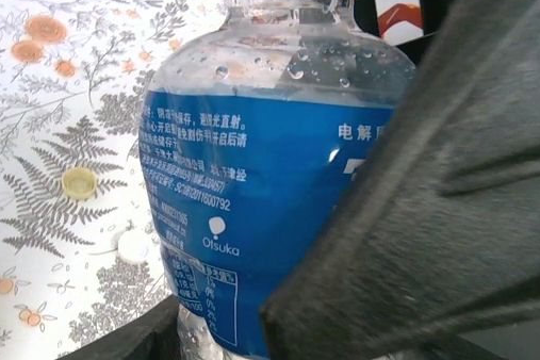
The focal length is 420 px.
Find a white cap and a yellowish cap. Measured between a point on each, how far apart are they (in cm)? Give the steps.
White cap: at (135, 246), depth ≈ 39.9 cm
Yellowish cap: at (79, 182), depth ≈ 40.0 cm
Offset across the image ≈ 8.3 cm
Depth offset = 40.0 - 39.9 = 0.1 cm
Distance = sqrt(offset across the image^2 + depth offset^2) = sqrt(8.3^2 + 0.1^2) = 8.3 cm
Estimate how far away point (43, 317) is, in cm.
34.2
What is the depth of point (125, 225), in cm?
40.3
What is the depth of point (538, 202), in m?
0.06
